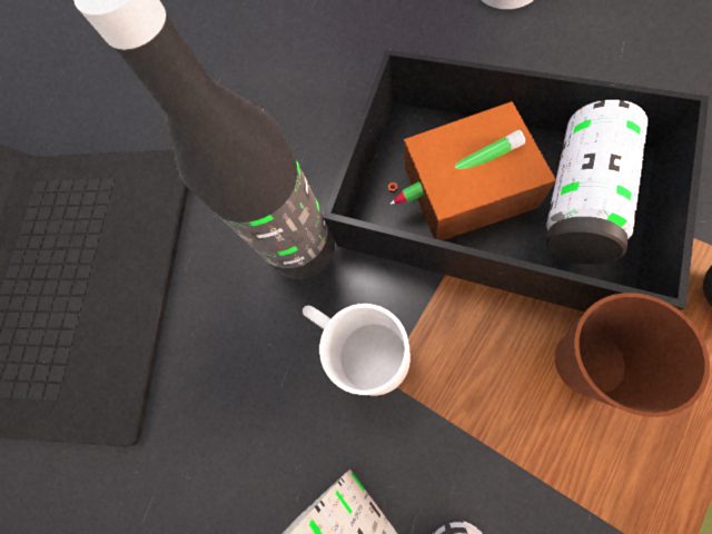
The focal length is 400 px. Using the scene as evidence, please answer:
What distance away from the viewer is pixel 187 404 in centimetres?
41.1

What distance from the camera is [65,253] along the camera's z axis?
475mm

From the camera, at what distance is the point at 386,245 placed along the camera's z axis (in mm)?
387

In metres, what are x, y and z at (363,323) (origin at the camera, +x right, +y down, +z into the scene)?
(0.007, 0.055, 0.393)

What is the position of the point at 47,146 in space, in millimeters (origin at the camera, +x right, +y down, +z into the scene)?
(-423, -165, 549)

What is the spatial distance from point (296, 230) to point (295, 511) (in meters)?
0.26

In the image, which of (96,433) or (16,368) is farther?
(16,368)

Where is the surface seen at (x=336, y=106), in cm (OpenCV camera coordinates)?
(-2.4, -20.1, 50.2)

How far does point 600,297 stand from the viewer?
339 mm

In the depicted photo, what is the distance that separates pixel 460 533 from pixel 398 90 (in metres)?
0.44

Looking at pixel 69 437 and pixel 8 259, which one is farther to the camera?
pixel 8 259

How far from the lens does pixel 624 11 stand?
19.12 inches

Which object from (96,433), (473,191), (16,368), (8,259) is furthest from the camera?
(8,259)

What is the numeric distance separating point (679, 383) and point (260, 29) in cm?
61.9

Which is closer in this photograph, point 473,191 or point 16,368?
point 473,191

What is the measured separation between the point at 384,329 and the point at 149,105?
1.457 ft

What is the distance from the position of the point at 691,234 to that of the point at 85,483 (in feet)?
1.96

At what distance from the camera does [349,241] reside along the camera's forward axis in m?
0.41

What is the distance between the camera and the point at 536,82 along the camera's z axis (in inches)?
15.49

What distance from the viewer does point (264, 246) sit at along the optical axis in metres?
0.34

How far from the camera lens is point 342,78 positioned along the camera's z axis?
20.25 inches

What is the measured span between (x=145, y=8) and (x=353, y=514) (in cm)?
32.3

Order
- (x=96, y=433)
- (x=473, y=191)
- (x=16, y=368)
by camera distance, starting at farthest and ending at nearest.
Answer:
(x=16, y=368) → (x=96, y=433) → (x=473, y=191)
